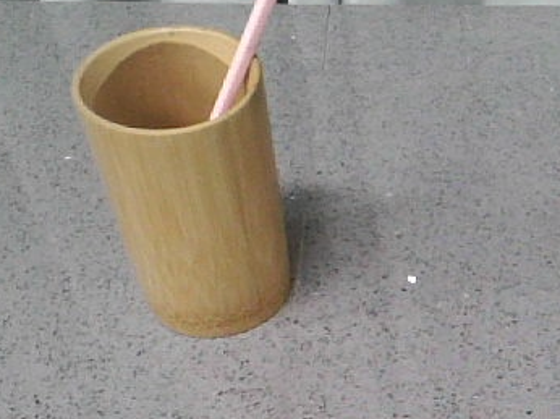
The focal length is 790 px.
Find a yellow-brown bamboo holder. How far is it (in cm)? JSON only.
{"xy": [188, 180], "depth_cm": 32.6}
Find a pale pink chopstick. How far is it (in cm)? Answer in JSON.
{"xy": [251, 36], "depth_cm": 33.6}
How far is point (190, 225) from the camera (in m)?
0.345
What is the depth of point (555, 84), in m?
0.562
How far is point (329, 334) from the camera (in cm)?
40.9
